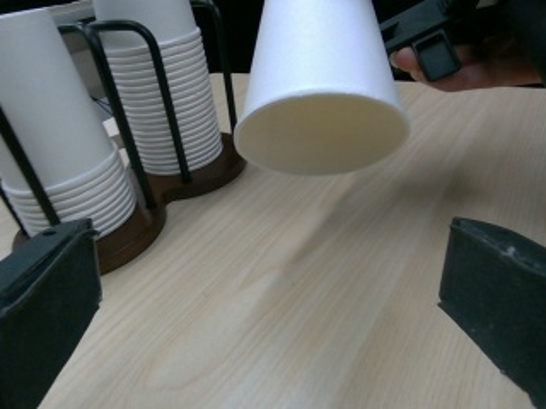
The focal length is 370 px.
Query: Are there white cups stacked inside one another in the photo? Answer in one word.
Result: Yes
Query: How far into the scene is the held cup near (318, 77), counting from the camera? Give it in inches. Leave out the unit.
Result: 5.6
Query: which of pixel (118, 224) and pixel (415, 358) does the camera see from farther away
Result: pixel (118, 224)
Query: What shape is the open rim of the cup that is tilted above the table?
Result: The open rim is round, looking like an oval from this angle.
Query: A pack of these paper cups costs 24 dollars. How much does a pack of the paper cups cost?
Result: 24 dollars
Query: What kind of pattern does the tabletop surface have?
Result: Light wood grain
